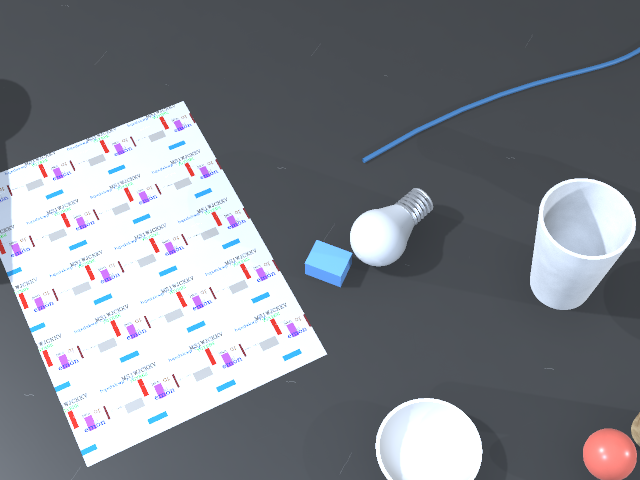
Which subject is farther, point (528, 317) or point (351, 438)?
point (528, 317)

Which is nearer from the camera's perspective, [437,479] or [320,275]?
[437,479]

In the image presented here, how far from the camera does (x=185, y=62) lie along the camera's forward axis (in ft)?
3.359

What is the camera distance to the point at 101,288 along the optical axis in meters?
0.895

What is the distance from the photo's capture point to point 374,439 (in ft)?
2.711

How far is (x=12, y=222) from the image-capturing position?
0.928m

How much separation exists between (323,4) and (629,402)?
1.626 ft

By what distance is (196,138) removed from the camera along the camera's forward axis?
3.203ft

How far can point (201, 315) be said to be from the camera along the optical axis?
0.882 meters

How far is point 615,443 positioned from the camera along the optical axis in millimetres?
784

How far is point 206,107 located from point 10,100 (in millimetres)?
187

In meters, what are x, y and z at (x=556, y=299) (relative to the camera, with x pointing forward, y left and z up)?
(0.869, -0.196, -0.049)

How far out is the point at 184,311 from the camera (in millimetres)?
884

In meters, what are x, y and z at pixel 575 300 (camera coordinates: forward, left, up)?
(0.867, -0.211, -0.050)

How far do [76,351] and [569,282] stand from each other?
404mm

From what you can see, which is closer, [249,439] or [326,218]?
[249,439]

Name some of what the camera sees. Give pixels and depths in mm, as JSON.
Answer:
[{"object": "ball", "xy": [609, 454], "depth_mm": 781}]

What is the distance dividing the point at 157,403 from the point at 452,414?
0.235 metres
